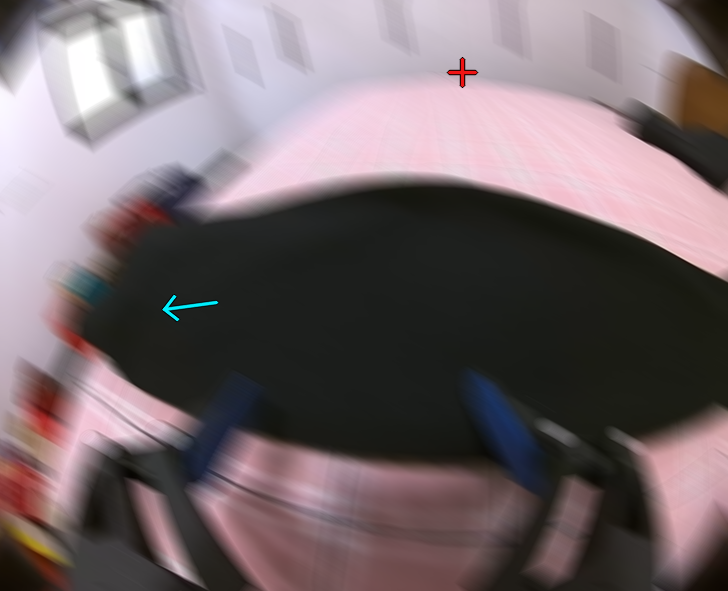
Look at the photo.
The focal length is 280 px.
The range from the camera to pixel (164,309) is 21 centimetres.
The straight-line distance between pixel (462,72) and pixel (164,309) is 221 centimetres.
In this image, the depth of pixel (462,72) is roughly 144 centimetres.
